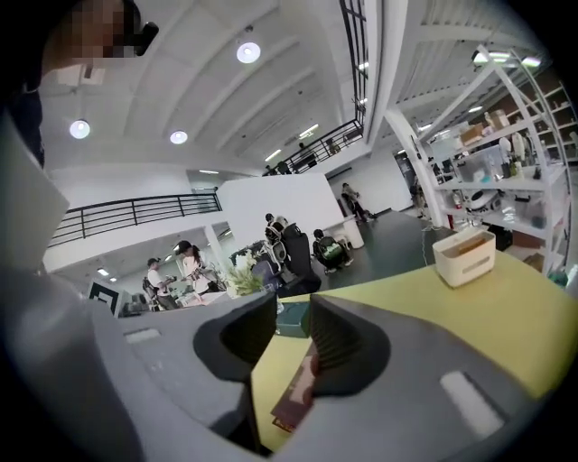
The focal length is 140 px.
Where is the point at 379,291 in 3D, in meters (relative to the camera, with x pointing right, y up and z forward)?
(0.373, -0.275, 0.495)

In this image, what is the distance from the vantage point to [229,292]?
1.406ft

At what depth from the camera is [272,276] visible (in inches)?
67.52

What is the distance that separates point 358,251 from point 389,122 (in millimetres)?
2697

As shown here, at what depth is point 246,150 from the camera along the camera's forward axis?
6.523m

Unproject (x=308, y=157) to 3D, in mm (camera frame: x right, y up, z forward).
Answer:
(617, 2702, 4951)

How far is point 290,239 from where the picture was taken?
5.655ft

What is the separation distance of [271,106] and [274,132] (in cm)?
165.1

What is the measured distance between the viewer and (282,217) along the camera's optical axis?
389.7 centimetres

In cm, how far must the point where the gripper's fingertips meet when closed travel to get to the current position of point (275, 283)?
176.4

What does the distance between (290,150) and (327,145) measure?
3.426m

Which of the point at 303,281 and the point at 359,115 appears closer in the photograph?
the point at 303,281

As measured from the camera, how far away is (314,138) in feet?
22.608

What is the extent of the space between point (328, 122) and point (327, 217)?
6.394 metres

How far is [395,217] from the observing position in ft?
12.513

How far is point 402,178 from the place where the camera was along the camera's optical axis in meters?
4.406

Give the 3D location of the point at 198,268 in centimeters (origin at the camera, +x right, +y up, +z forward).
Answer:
(-130.3, -57.5, 162.8)

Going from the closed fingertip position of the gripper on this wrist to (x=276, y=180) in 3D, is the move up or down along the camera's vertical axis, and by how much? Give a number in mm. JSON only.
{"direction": "up", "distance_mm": 1360}

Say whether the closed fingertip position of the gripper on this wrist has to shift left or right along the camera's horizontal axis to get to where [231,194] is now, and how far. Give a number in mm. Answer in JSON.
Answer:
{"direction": "left", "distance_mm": 2124}

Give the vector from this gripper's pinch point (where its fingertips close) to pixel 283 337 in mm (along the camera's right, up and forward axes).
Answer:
(-32, -400, 365)

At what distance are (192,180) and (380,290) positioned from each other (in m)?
7.575

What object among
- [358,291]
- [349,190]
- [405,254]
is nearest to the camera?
[358,291]

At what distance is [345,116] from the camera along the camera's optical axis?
213.52 inches

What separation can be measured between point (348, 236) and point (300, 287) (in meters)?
2.216

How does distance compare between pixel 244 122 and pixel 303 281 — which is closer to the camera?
pixel 303 281

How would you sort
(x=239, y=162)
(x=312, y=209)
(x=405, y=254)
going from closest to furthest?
(x=405, y=254) → (x=312, y=209) → (x=239, y=162)

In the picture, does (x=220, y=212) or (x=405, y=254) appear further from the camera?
(x=220, y=212)
